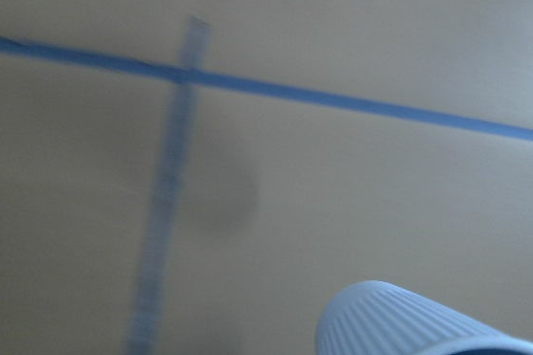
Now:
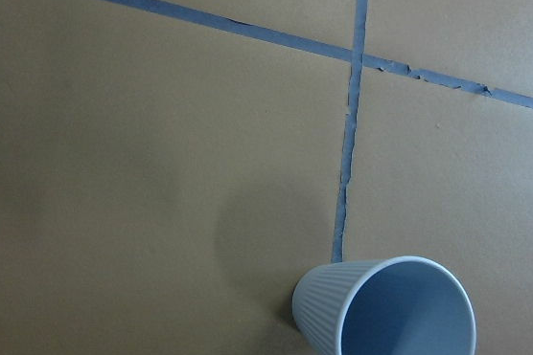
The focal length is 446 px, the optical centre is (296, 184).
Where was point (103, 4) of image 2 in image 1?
[434, 125]
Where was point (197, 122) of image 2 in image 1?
[494, 218]
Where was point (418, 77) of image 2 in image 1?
out of view
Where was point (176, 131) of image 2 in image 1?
[480, 227]
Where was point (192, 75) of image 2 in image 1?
[492, 179]
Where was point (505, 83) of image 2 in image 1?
out of view
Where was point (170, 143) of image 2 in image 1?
[475, 237]
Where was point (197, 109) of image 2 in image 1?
[495, 207]
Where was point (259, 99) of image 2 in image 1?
out of view
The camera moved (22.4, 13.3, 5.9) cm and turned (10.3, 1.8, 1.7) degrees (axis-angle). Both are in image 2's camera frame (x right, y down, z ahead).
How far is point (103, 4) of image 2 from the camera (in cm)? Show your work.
Same point in image 1: (434, 125)
Lens distortion: small
With the camera's turn undone = (434, 125) rotated by (-10.3, -1.8, -1.7) degrees = (417, 202)
Disparity in x = 417 - 103 = 314 px
Pixels from centre = 417 - 296 = 121 px
Depth = (focal length * move right - pixels from centre * move ahead) / disparity = (446 * 22.4 - 121 * 5.9) / 314 = (9990.4 - 713.9) / 314 = 9276.5 / 314 = 29.5 cm
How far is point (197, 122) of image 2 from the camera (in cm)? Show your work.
Same point in image 1: (494, 218)
Lens distortion: small
With the camera's turn undone = (494, 218) rotated by (-10.3, -1.8, -1.7) degrees = (485, 294)
Disparity in x = 485 - 197 = 288 px
Pixels from centre = 485 - 296 = 189 px
Depth = (focal length * move right - pixels from centre * move ahead) / disparity = (446 * 22.4 - 189 * 5.9) / 288 = (9990.4 - 1115.1) / 288 = 8875.3 / 288 = 30.8 cm
